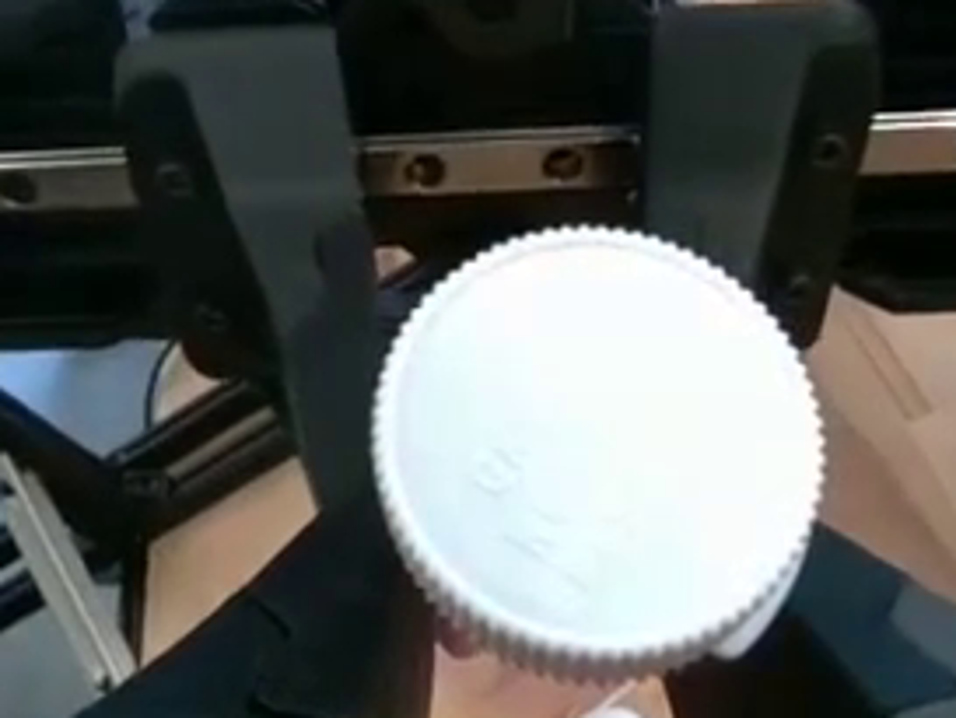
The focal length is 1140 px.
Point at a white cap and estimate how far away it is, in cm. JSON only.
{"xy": [597, 401], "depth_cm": 7.0}
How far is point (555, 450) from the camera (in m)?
0.07
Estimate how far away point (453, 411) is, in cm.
7.0
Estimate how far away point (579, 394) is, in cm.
7.0
